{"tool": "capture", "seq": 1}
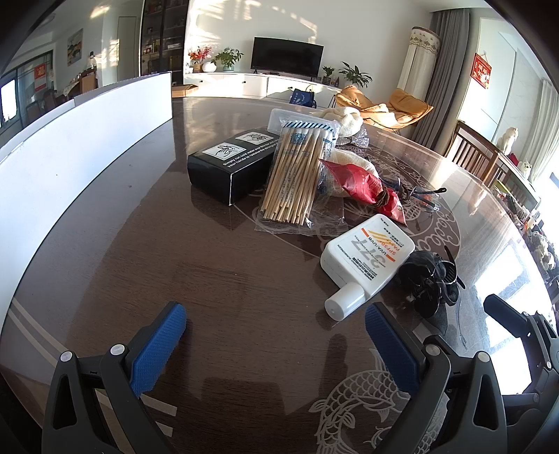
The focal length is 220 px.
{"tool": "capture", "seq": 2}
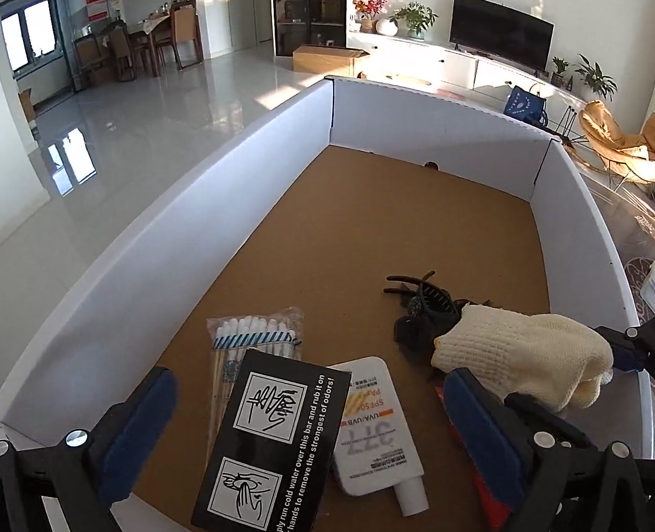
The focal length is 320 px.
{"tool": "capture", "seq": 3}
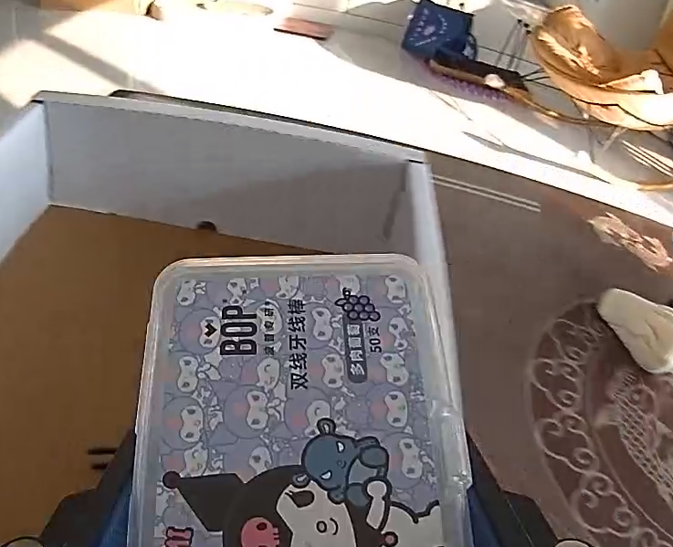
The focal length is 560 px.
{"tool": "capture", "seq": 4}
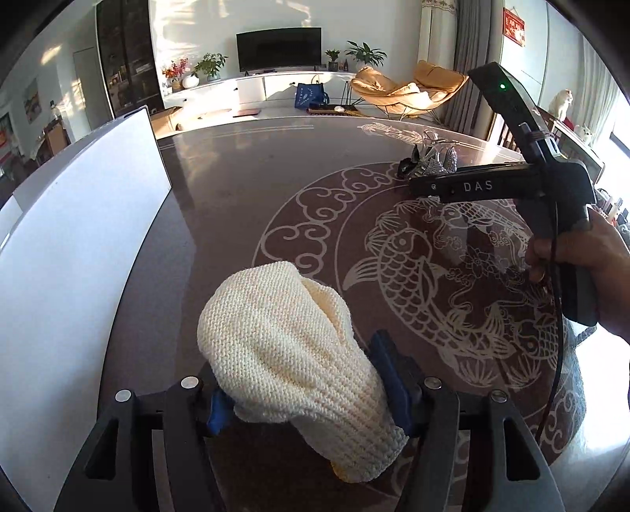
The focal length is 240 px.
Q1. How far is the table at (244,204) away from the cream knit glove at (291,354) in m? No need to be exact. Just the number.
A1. 0.16

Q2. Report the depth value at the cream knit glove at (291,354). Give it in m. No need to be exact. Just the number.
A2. 0.08

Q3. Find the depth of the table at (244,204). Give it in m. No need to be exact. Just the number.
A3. 0.21

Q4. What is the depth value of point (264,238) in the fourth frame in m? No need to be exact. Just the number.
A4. 0.18

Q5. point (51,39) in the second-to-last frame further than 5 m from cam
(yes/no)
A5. no

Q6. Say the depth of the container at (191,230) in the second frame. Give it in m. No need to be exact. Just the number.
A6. 0.21

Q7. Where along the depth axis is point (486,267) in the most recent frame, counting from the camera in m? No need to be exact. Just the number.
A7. 0.16

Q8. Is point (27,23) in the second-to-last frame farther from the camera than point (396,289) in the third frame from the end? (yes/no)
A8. yes

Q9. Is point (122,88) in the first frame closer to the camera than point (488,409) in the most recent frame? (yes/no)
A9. no

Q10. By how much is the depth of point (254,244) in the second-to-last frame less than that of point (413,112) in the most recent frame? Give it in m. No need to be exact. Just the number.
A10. 0.95

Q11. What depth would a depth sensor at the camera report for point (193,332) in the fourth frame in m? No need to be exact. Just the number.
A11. 0.13

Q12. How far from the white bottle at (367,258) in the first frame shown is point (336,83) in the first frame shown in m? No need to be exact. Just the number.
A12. 3.08

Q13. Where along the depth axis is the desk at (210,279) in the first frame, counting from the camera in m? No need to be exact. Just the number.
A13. 0.14

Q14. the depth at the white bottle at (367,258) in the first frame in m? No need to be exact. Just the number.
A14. 0.14

